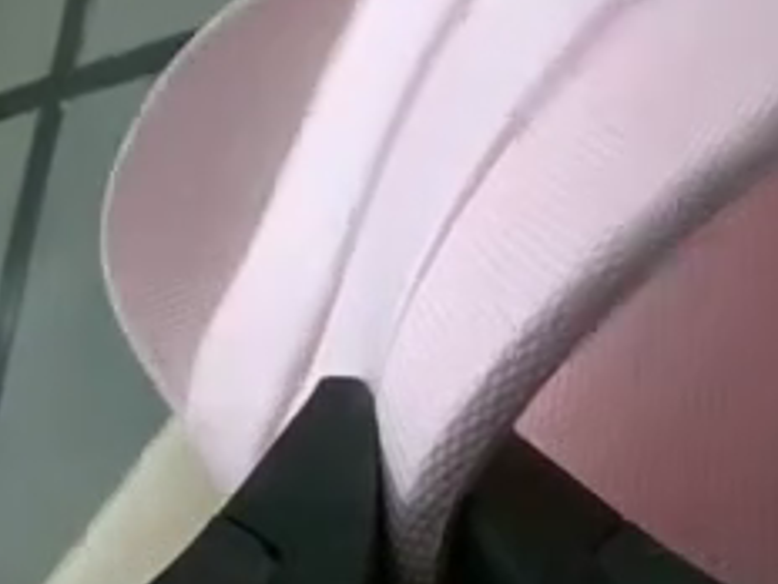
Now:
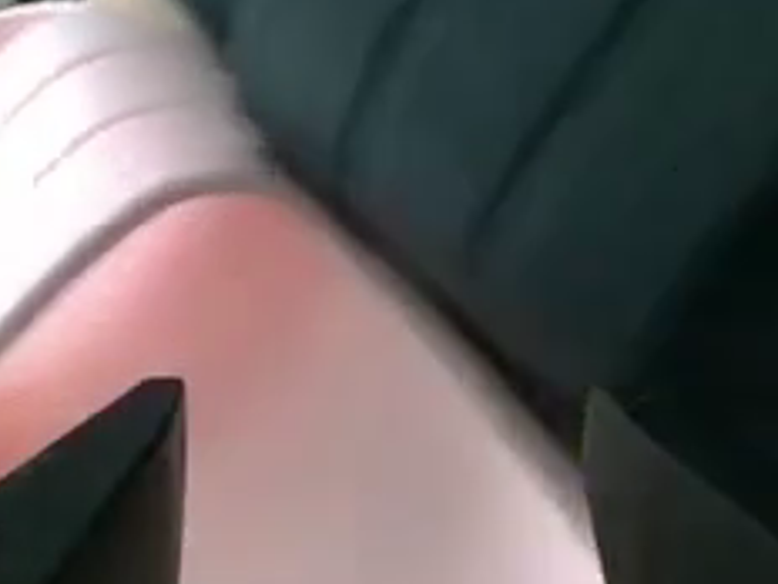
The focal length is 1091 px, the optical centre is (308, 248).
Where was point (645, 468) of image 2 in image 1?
on the gripper
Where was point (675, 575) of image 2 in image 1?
on the gripper
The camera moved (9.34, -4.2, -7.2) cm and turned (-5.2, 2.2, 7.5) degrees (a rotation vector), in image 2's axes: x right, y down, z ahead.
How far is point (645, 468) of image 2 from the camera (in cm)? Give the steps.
In image 1: it moves with the camera, so can't triangulate
Depth by eye ≈ 9.0 cm
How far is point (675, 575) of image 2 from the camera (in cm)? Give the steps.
In image 1: it moves with the camera, so can't triangulate
Depth by eye ≈ 8.5 cm
